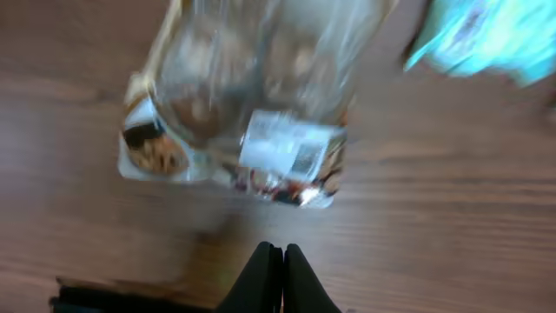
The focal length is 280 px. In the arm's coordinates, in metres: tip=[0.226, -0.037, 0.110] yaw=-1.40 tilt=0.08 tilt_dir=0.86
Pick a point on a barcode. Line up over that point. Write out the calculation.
Barcode: at (304, 165)
Going straight down, the gripper lands at: (284, 161)
Gap right in the image ≈ 0.013 m
Gap up in the image ≈ -0.003 m
Image right, in the arm's axes = (cos(yaw), sin(yaw)) = (cos(-1.40), sin(-1.40)) = (0.170, -0.985)
Image up, in the arm's axes = (-sin(yaw), cos(yaw)) = (0.985, 0.170)
Move = gap right × image right + gap up × image up = 0.013 × (0.170, -0.985) + (-0.003) × (0.985, 0.170) = (-0.001, -0.013) m
Target = tip + move = (0.226, -0.037) + (-0.001, -0.013) = (0.225, -0.050) m
Distance to move = √((-0.001)² + (-0.013)²) = 0.013 m
Already lined up (within 0.02 m)? 0.013 < 0.02, so yes
